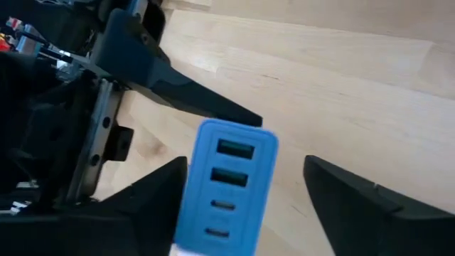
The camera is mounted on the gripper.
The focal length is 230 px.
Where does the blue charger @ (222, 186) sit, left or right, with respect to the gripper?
left

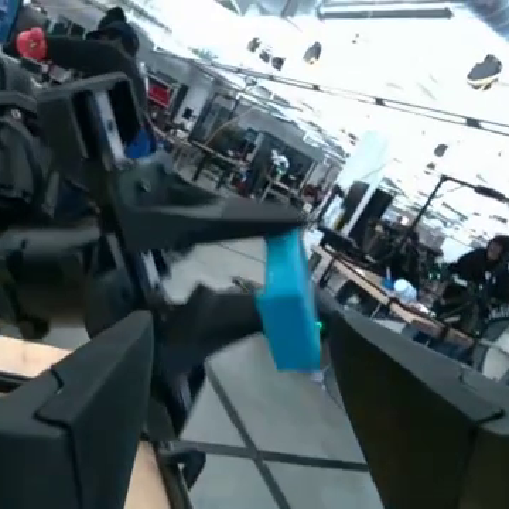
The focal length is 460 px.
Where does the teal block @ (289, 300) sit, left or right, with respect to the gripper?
right

